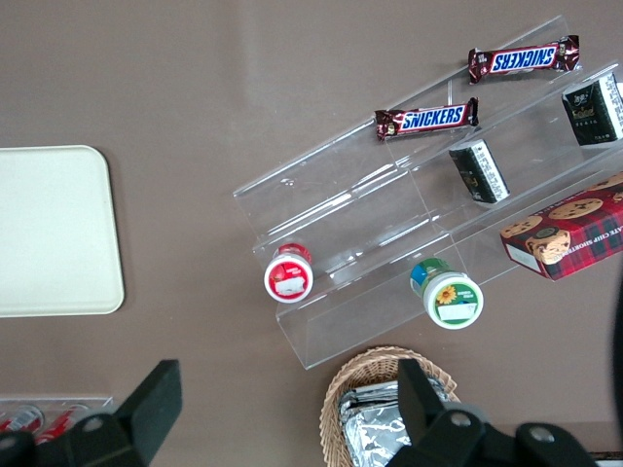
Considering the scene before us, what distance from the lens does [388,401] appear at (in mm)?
547

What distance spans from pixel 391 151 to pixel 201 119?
27.9 cm

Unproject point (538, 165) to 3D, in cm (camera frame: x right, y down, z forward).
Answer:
(32.0, -9.4, 56.3)

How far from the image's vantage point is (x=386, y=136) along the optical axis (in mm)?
534

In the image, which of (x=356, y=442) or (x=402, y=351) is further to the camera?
(x=402, y=351)

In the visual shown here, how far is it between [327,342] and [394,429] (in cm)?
15.6

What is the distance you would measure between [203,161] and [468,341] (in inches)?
19.40

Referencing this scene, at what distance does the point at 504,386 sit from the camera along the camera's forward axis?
62.7 centimetres

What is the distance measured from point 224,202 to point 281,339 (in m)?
0.23

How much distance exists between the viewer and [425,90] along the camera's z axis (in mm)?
548

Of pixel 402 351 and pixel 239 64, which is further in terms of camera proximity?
pixel 402 351

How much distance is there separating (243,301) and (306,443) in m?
0.26

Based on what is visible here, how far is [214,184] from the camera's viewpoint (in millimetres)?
572

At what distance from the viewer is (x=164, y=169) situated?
56.9cm

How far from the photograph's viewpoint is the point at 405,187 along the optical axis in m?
0.57

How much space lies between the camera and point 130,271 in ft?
1.96

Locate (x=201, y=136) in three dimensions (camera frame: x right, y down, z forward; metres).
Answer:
(-0.169, -0.137, 0.561)

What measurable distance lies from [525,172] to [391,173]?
0.19 metres

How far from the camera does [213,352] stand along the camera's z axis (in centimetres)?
61.8

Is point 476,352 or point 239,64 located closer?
point 239,64

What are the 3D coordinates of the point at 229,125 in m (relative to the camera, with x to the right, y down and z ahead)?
(-0.128, -0.153, 0.559)
